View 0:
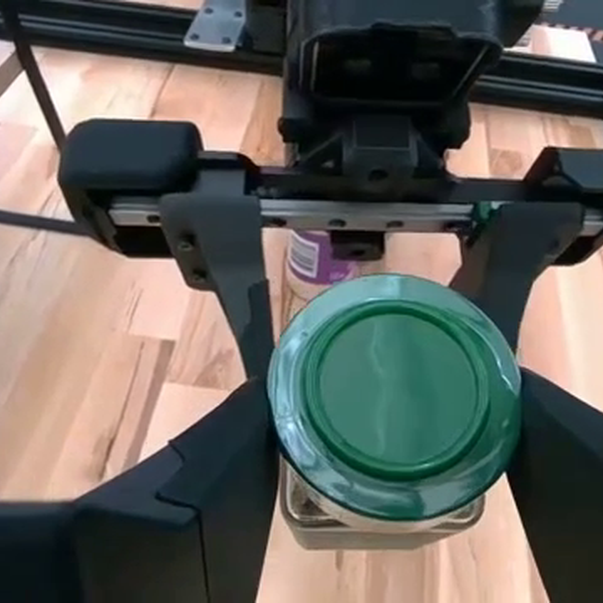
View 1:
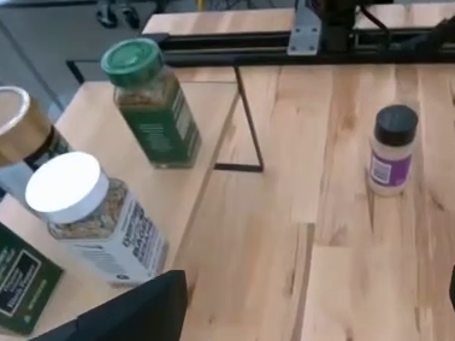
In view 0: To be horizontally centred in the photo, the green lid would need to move left.
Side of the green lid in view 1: left.
